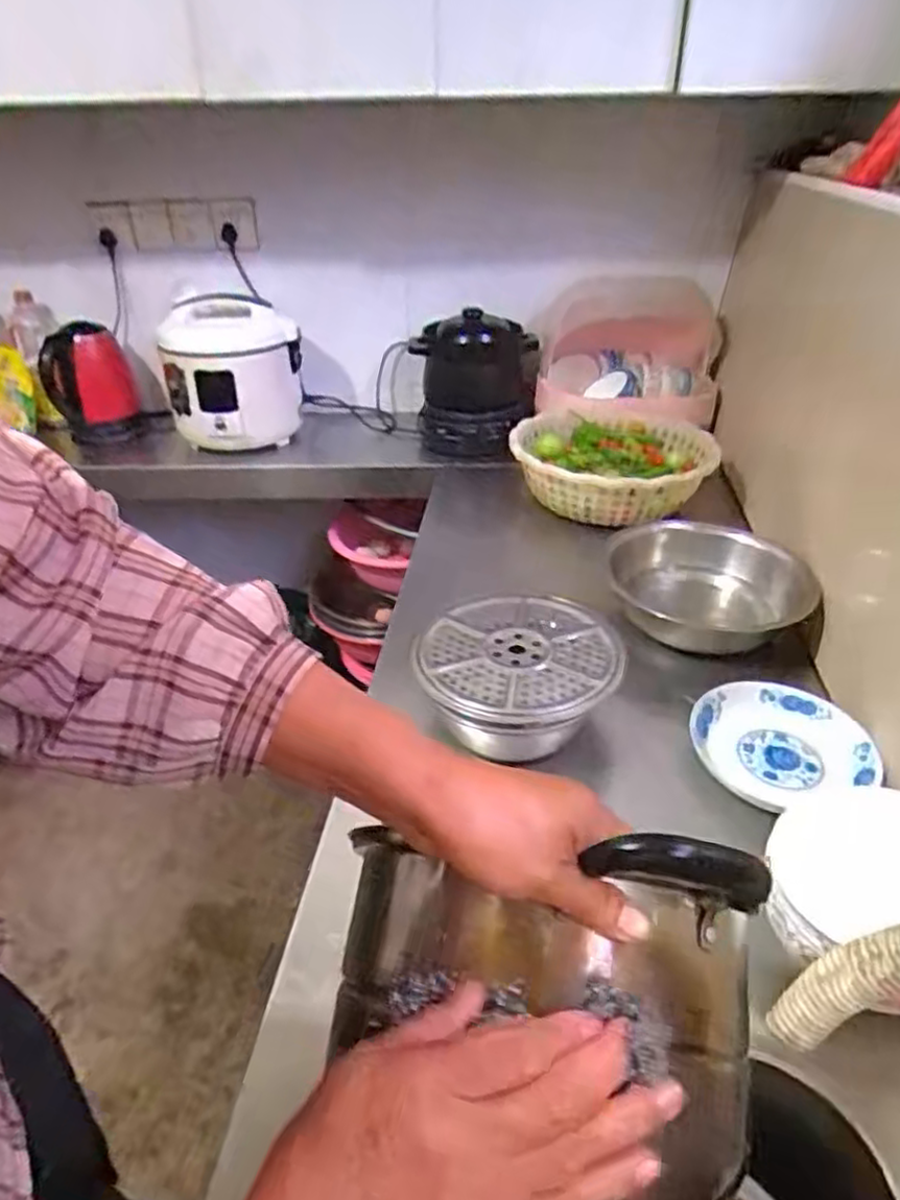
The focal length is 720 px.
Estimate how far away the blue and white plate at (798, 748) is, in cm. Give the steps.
Edges: (692, 747), (876, 747)
Physical span ≈ 18.8 cm
Span in the image = 876 − 692 = 184 px
Depth = focal length × physical span / span in the image = 720 × 18.8 / 184 = 73.6 cm
